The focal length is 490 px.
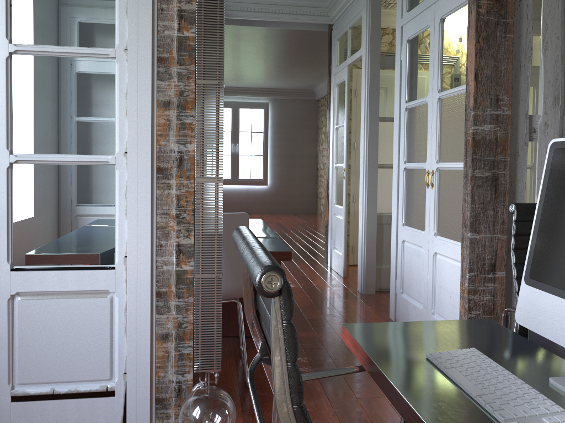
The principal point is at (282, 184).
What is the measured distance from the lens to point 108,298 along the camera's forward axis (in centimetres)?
201

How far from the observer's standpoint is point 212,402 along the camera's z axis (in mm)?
1807

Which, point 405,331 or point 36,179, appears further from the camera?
point 36,179

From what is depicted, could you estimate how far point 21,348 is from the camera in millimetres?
1966

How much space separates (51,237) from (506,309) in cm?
175

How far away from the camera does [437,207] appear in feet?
9.92

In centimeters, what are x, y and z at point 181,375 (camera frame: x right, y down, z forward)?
(-42, 80, 203)

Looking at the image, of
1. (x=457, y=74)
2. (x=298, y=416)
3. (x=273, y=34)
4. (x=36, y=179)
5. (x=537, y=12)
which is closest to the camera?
(x=298, y=416)

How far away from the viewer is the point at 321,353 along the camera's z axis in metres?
3.01

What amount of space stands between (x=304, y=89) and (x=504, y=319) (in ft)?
33.9

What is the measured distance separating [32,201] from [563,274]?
1844mm

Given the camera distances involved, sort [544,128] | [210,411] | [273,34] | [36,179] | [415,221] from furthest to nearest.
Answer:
[273,34], [415,221], [544,128], [36,179], [210,411]

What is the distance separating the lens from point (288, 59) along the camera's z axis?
333 inches

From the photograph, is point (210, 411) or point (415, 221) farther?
point (415, 221)

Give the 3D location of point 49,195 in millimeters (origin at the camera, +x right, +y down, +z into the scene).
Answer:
(-934, 44, 1963)

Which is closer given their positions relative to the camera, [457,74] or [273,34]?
[457,74]

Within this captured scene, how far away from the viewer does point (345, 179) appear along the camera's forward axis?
16.5 ft

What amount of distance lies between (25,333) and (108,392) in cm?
41

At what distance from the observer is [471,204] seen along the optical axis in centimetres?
210

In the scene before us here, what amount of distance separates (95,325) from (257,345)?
1.23 metres

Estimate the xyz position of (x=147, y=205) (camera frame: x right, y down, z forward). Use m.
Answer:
(-0.55, 0.09, 1.99)

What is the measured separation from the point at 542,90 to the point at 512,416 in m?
3.62

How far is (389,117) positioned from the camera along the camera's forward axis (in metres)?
4.51
